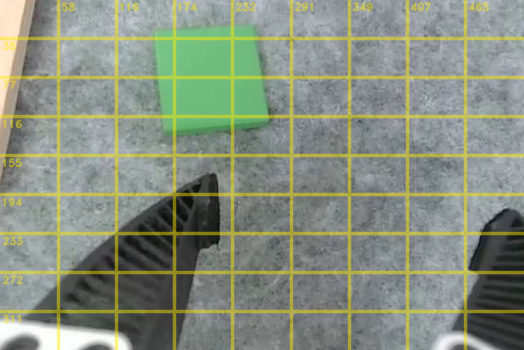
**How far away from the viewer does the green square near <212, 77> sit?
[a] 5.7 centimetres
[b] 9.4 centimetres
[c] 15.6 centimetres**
[c] 15.6 centimetres

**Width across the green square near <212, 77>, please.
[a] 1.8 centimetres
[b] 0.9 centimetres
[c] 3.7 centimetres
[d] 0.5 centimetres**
[c] 3.7 centimetres

